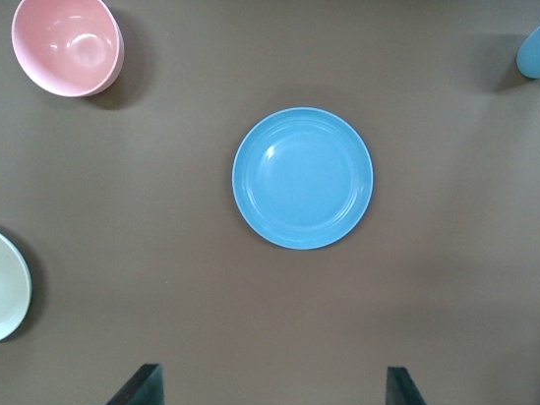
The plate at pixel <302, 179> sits 55.5 cm from the camera.
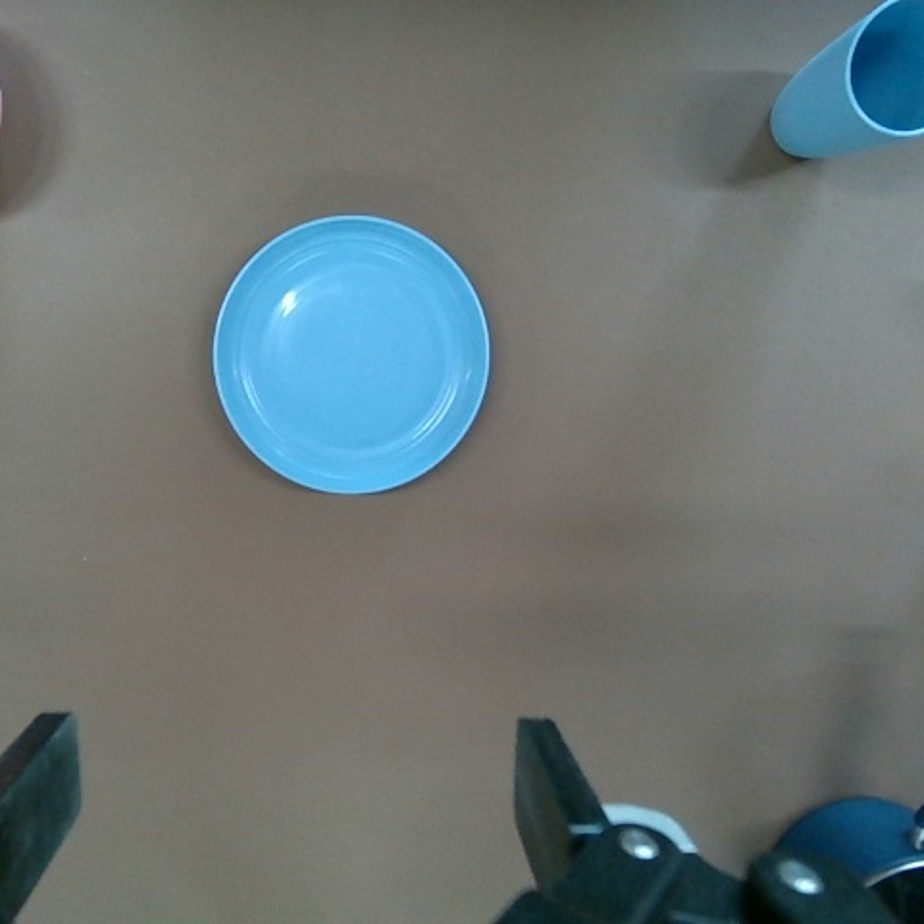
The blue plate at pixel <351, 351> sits 55.4 cm from the camera.
